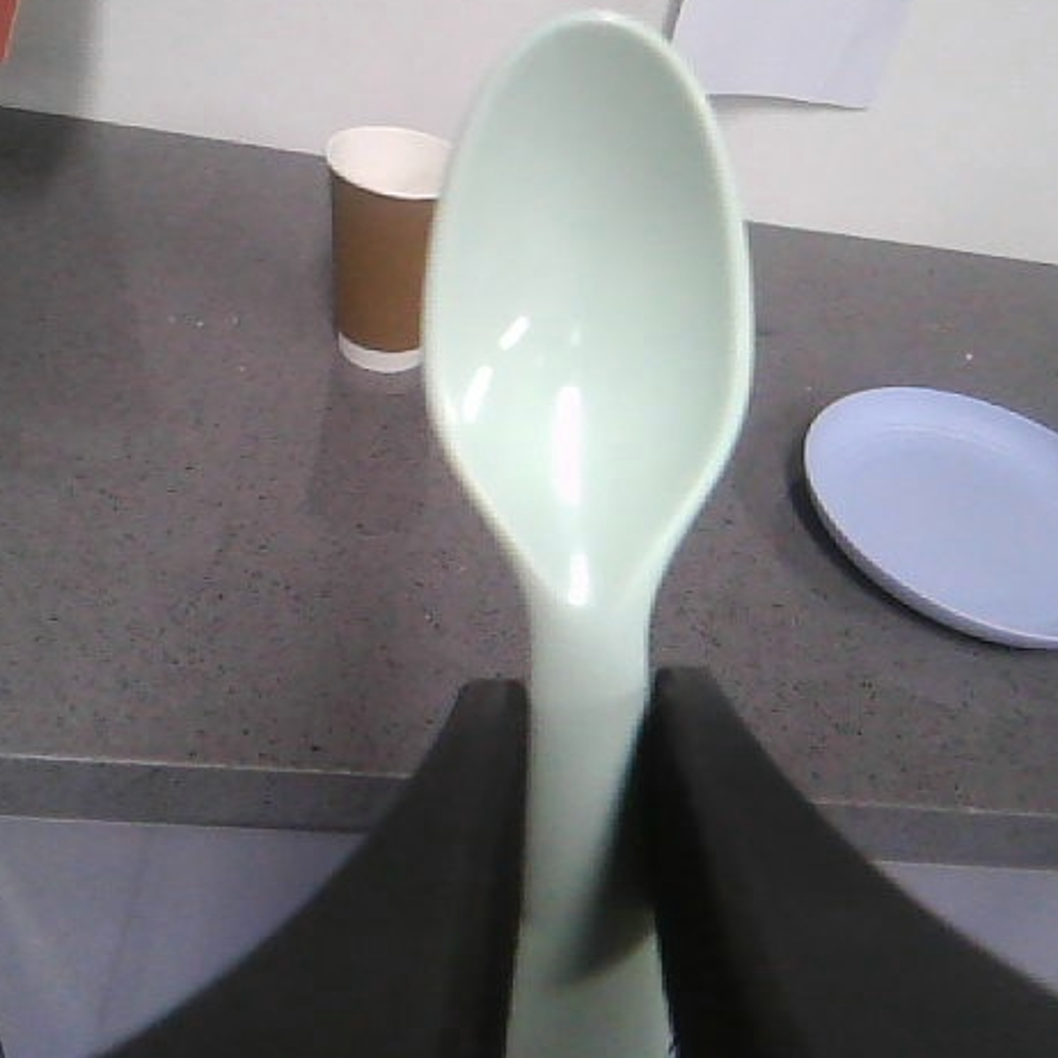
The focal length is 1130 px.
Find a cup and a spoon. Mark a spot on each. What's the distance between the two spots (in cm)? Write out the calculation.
Cup: pixel (406, 159), depth ≈ 70.3 cm
Spoon: pixel (589, 330), depth ≈ 13.5 cm
Offset in the image plane ≈ 20.6 cm
Depth offset = 70.3 − 13.5 = 56.8 cm
Distance = √(offset in the image plane² + depth offset²) = √(20.6² + 56.8²) = 60.4 cm
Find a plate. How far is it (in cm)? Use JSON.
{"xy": [969, 509], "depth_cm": 72.1}
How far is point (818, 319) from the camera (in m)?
0.888
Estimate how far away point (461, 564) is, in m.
0.606
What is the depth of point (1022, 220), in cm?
102.5
